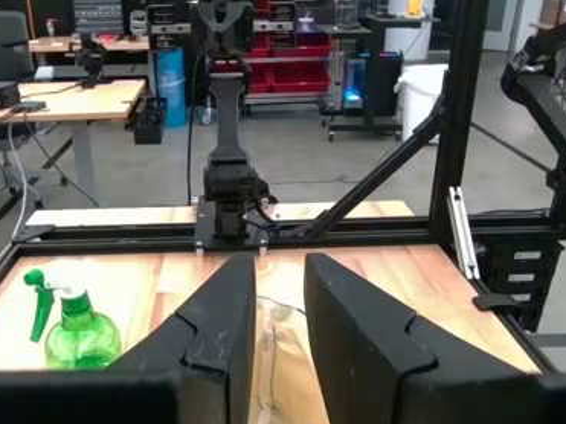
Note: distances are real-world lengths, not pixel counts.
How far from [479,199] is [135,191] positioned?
7.042 ft

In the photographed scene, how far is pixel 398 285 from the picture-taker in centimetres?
76.4

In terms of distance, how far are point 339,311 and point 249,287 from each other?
17 millimetres

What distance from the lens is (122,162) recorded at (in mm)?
3520

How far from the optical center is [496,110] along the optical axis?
16.175 feet

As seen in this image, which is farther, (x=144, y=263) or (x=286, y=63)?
(x=286, y=63)

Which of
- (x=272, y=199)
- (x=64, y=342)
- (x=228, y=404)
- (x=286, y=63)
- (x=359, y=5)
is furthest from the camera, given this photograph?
(x=286, y=63)

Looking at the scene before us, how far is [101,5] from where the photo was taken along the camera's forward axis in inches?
173.01

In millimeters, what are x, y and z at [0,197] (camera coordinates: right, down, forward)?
(-1788, -90, 2966)

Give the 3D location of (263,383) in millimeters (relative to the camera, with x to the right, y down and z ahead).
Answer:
(-24, 197, 574)

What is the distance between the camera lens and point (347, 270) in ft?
0.313

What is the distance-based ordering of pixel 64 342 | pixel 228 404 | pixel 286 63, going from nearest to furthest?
pixel 228 404
pixel 64 342
pixel 286 63

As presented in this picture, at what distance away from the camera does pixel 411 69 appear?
3.803 meters

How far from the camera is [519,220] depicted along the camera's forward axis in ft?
3.046

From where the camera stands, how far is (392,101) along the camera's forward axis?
4053 millimetres

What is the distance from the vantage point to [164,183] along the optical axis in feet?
10.493

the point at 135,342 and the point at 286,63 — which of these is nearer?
the point at 135,342

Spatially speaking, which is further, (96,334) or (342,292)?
(96,334)

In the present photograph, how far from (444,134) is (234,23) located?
0.406 m

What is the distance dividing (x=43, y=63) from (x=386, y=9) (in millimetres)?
2764

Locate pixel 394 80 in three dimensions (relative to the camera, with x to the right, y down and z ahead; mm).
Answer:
(869, -1044, 3952)

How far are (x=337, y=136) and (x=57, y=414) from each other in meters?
4.348

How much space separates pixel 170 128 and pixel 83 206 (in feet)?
5.386
